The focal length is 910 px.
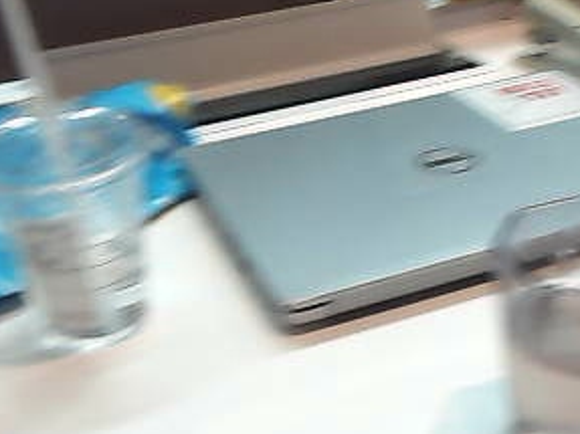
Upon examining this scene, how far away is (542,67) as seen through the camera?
793mm

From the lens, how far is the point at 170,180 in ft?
2.07

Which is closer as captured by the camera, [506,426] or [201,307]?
[506,426]

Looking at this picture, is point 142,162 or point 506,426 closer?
point 506,426

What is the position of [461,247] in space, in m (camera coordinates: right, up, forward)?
(0.097, -0.017, 0.512)

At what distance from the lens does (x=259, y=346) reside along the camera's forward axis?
18.91 inches

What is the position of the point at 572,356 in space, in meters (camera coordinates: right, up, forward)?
(0.106, -0.052, 0.339)

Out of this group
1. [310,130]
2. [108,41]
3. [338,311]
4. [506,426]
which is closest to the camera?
[506,426]

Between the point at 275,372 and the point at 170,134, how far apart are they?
0.26 m

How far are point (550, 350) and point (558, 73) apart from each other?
43.8 cm

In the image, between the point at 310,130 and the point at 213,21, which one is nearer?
the point at 310,130

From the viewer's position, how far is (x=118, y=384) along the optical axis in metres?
0.46

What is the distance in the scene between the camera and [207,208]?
603 mm

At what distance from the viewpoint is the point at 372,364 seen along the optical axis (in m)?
0.46

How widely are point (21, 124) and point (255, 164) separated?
0.19 m

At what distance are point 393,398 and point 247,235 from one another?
0.496 ft

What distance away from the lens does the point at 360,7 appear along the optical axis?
84.4 cm

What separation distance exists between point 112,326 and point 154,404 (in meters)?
0.06

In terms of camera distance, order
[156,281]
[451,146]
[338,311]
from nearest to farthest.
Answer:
[338,311] → [156,281] → [451,146]

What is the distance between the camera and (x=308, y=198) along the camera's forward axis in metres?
0.58

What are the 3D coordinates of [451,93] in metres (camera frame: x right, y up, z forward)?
(0.126, 0.096, 0.712)

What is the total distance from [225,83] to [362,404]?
45.5 cm

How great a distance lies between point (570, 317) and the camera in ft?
1.08
